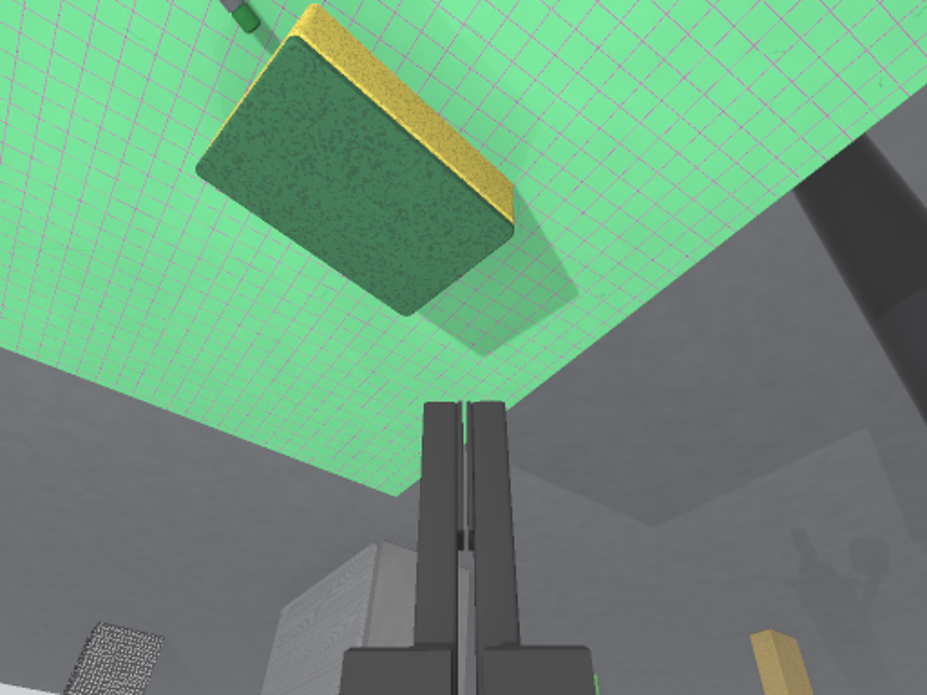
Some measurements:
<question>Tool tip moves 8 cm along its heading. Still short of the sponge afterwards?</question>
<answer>Yes.</answer>
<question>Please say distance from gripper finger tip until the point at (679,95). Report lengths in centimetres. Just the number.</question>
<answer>17.3</answer>
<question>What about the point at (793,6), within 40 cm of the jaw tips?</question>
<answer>Yes.</answer>
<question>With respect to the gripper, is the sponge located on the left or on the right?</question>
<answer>left</answer>
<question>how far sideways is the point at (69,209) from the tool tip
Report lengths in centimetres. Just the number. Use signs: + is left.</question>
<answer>18.9</answer>
